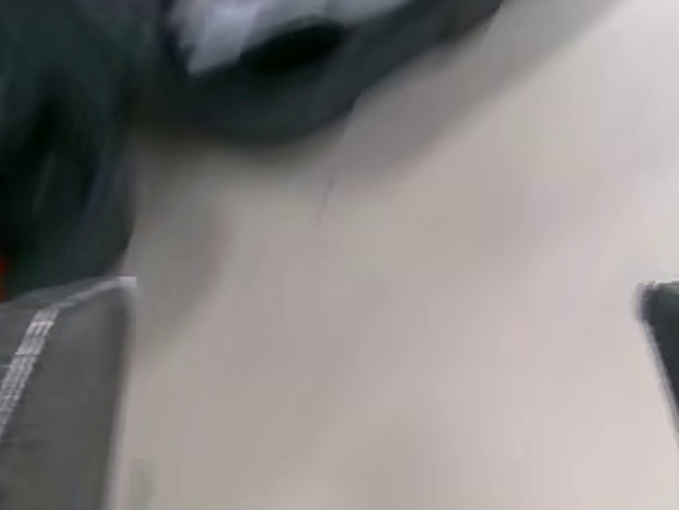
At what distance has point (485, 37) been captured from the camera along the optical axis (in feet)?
0.646

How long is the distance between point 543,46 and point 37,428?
0.157m

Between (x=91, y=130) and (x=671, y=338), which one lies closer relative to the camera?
(x=671, y=338)

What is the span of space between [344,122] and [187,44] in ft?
0.121

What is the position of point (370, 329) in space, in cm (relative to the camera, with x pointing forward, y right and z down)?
(16.2, 0.6, 1.4)

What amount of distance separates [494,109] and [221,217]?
64 millimetres

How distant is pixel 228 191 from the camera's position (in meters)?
0.174

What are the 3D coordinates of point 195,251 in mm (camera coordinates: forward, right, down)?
(168, -28, 0)

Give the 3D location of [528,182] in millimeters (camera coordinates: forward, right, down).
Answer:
(180, 39, -15)

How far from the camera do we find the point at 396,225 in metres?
0.173

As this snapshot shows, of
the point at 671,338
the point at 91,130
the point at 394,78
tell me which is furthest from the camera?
the point at 394,78

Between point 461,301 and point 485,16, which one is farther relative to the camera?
point 485,16

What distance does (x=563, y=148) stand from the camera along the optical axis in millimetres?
184

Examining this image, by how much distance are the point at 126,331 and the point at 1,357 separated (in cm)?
3.6

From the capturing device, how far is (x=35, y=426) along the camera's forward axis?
0.069 m

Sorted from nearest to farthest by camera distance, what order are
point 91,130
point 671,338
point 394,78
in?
point 671,338
point 91,130
point 394,78

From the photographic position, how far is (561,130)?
186mm

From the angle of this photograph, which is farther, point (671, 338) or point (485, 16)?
point (485, 16)

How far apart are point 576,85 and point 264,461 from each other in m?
0.107

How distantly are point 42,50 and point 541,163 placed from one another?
103 millimetres

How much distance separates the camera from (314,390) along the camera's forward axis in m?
0.157

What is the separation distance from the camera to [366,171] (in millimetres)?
179

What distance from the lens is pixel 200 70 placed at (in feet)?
0.560
